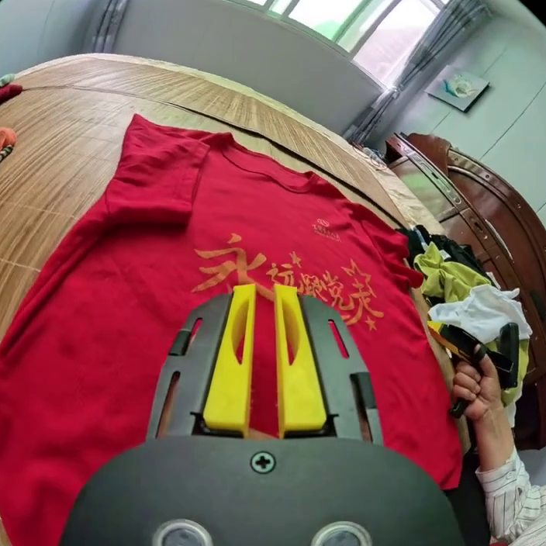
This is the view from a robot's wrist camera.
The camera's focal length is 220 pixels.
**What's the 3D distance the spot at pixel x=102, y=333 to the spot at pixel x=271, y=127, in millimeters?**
895 millimeters

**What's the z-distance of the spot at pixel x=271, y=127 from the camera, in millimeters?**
771 millimeters

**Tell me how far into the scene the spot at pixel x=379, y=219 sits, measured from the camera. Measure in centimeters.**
62.0 centimeters

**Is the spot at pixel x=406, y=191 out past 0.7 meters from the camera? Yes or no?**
yes

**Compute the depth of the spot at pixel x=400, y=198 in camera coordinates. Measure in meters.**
1.351 meters

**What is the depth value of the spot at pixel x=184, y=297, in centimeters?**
22.3 centimeters

